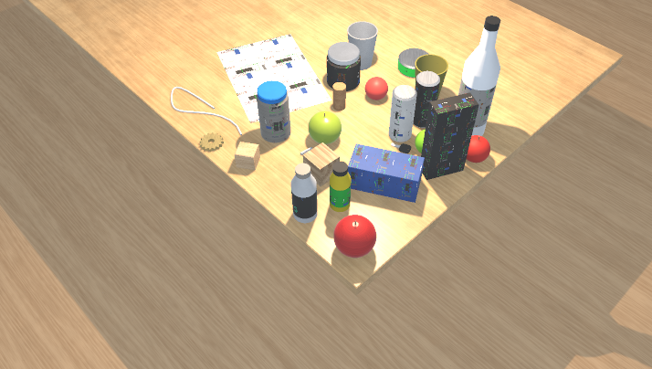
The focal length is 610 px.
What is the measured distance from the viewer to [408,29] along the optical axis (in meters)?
1.686

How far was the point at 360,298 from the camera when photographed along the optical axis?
1.841 m

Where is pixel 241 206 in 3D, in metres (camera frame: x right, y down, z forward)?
(-0.287, 0.076, 2.074)

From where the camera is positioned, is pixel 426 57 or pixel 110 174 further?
pixel 110 174

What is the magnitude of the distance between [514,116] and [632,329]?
0.792 metres

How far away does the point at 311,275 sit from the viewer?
1.895 m

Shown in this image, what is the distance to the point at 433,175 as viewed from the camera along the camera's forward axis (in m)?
1.322

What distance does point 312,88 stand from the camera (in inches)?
60.20

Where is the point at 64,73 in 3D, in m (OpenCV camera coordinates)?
(-1.090, -0.462, 2.543)

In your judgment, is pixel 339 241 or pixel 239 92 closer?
pixel 339 241

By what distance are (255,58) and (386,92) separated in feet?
1.236

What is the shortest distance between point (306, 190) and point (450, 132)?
0.318 m

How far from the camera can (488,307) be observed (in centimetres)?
181.6

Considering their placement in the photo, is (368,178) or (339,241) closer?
(339,241)

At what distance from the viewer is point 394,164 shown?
1264mm

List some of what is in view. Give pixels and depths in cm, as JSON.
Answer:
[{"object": "box", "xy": [448, 134], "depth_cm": 123.4}, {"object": "ball", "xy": [376, 88], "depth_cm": 145.5}, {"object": "cylinder", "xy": [339, 96], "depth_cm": 143.9}, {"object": "jar", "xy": [343, 65], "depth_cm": 145.3}]

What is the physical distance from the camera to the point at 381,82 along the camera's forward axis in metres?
1.458

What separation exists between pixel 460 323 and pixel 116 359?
0.988m
